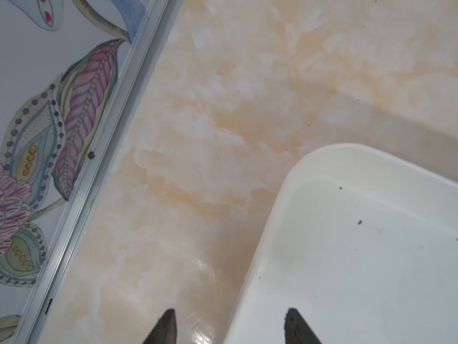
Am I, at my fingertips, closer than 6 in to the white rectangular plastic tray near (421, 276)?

yep

